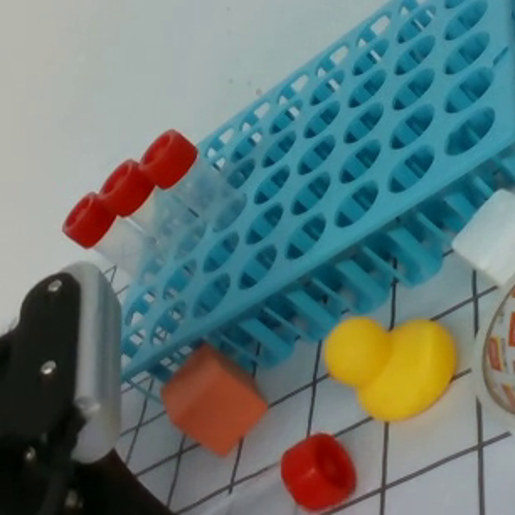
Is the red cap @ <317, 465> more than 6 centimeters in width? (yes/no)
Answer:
no
